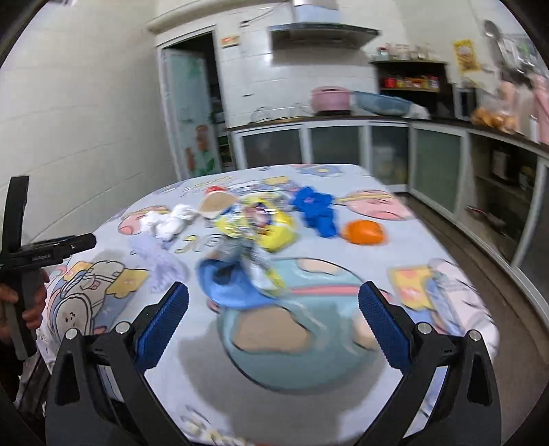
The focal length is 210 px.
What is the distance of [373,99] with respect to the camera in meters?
1.292

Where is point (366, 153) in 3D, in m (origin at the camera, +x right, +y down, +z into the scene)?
(0.690, -0.525, 1.414)

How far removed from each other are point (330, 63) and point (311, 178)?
1.769 m

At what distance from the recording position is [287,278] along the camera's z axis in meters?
0.249

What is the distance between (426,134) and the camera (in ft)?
3.648

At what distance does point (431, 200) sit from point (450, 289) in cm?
140.8

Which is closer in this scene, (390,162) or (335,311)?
(335,311)

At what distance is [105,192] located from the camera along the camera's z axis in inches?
41.77

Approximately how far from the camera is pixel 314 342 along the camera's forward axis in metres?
0.165

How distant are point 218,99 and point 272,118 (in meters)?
1.372

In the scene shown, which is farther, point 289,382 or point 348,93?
point 348,93

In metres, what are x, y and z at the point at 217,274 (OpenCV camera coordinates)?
(-0.054, 0.049, 0.190)

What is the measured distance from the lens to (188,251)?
32.9 centimetres

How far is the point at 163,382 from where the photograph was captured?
0.432ft

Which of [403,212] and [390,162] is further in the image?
[390,162]

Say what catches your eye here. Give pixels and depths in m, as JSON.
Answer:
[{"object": "wrapper", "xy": [260, 223], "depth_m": 0.289}, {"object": "orange", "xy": [363, 232], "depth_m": 0.282}]

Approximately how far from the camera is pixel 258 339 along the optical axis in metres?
0.173

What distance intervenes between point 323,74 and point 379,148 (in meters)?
0.944
